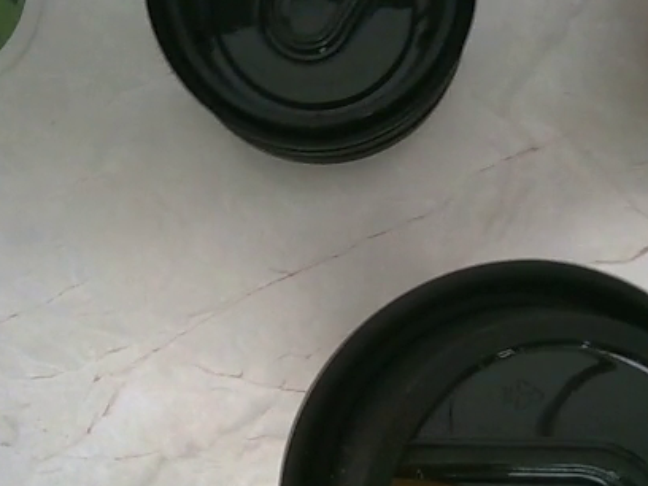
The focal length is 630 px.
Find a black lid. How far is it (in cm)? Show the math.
Pixel: (315, 29)
Opposite edges: (159, 38), (464, 38)
Apparent span = 464 - 159 = 305 px
Real span ~ 8.2 cm
Distance = focal length * real span / apparent span = 630 * 8.2 / 305 = 16.9 cm
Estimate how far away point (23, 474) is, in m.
0.21
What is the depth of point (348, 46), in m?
0.18
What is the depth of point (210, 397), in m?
0.22
